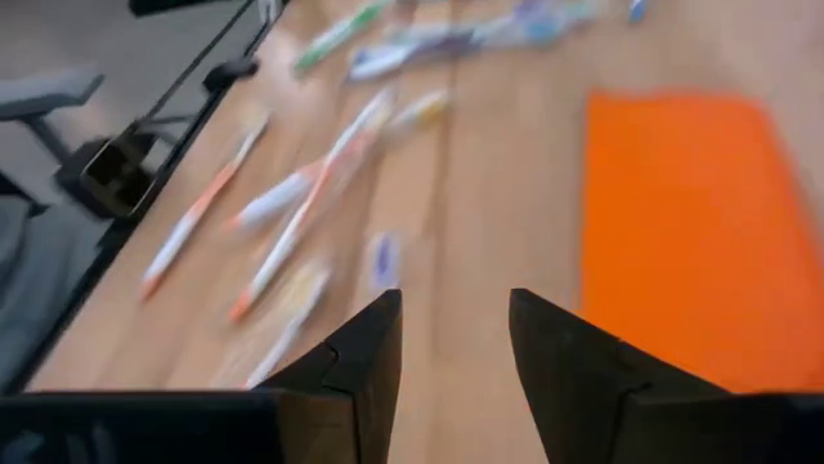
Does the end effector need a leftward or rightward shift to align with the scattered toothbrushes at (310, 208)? Left.
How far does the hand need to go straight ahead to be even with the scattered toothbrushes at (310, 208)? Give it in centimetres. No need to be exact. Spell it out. Seventeen centimetres.
